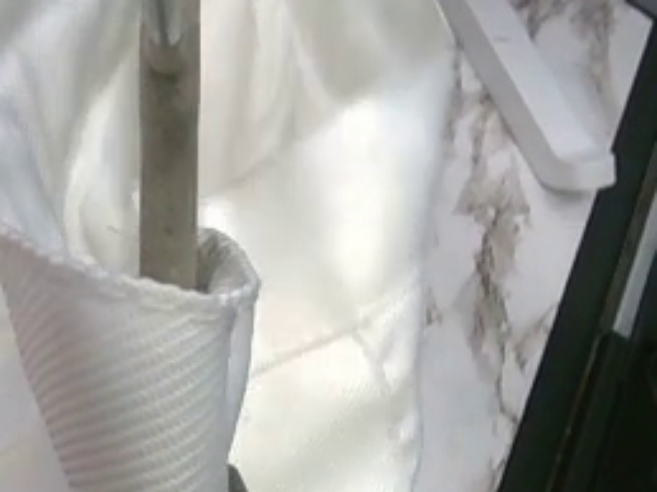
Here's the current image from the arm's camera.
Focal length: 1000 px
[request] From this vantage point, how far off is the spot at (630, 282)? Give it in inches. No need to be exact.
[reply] about 22 in
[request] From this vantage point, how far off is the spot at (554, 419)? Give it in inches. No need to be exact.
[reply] about 19 in
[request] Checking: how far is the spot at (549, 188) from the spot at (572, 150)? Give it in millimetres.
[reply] about 23 mm
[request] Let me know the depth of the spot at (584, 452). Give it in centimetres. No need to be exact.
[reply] about 48 cm
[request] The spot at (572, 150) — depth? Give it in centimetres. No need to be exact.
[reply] about 55 cm
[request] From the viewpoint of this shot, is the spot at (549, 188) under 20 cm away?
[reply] no
